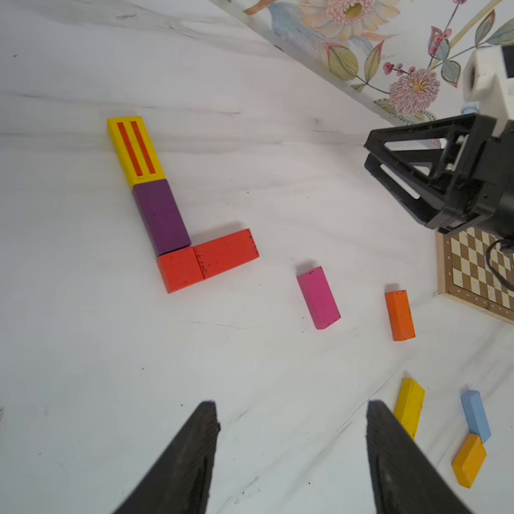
Query: Give your best guess for how wide the red cube at column 179, row 268 is. No need to be exact.
Result: Approx. 31 mm.
Query: the depth at the striped yellow block at column 136, row 150? No need to be exact.
Result: Approx. 261 mm.
Query: How far off is the red block at column 228, row 253 from whoever took this picture? No need to be exact.
Result: Approx. 285 mm.
